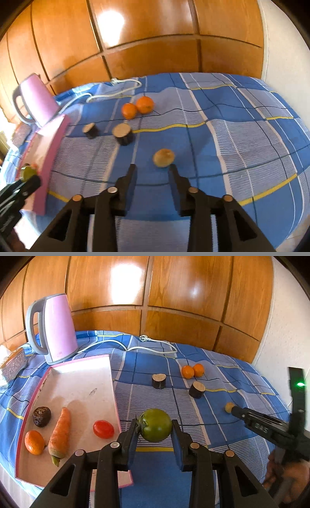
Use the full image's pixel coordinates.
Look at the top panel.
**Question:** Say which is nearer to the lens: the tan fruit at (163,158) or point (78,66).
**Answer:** the tan fruit at (163,158)

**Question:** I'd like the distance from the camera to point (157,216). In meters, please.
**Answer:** 0.114 m

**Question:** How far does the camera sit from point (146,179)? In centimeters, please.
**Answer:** 15.5 cm

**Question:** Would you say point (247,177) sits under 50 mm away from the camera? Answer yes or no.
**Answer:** no

